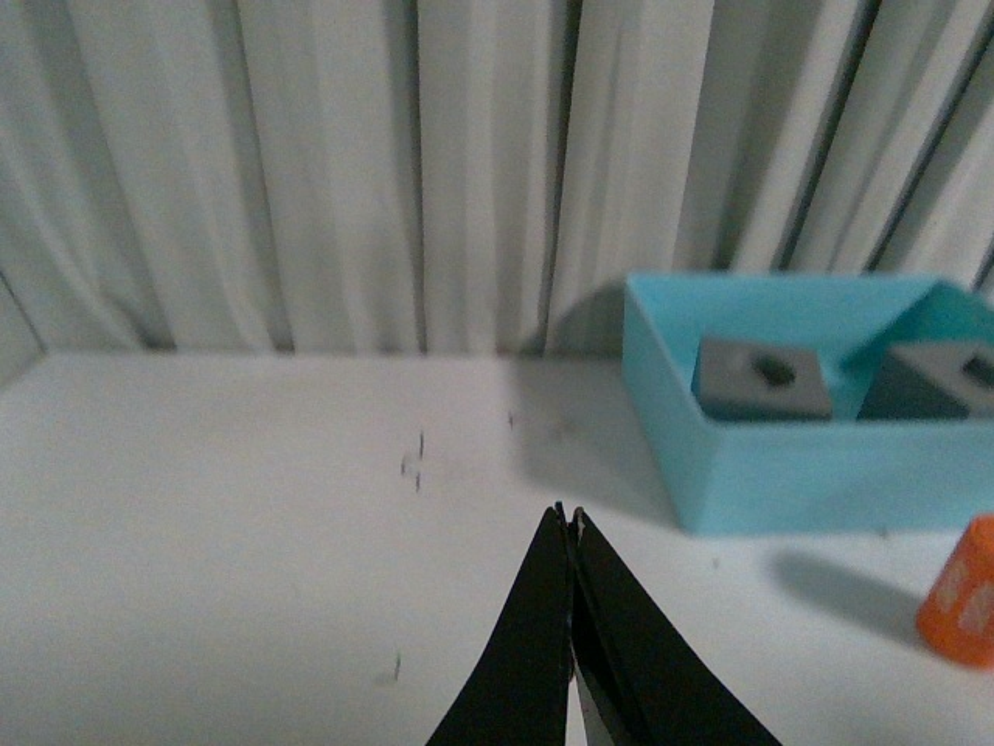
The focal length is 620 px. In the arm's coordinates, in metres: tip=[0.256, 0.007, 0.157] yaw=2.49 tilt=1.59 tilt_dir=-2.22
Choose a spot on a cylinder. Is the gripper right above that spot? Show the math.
Cylinder: pixel (963, 594)
Going straight down, the gripper lands: below the picture
Gap right in the picture ≈ 0.261 m
Gap up in the picture ≈ 0.165 m
Picture right, in the arm's axes = (cos(yaw), sin(yaw)) = (cos(2.49), sin(2.49)) = (-0.795, 0.606)
Picture up, in the arm's axes = (-sin(yaw), cos(yaw)) = (-0.606, -0.795)
Move = gap right * picture right + gap up * picture up = 0.261 * (-0.795, 0.606) + 0.165 * (-0.606, -0.795) = (-0.307, 0.027) m
Goal = tip + move = (0.256, 0.007) + (-0.307, 0.027) = (-0.051, 0.034) m
Distance to move = sqrt((-0.307)^2 + 0.027^2) = 0.308 m
Lined up (within 0.02 m)? 0.308 >= 0.02, so no
